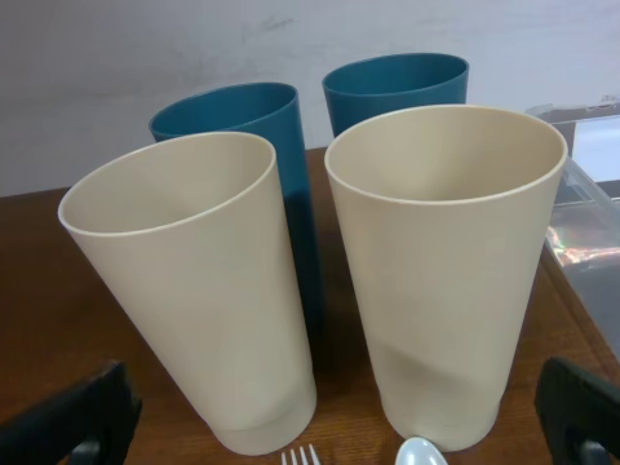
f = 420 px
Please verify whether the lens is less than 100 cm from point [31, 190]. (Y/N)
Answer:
Y
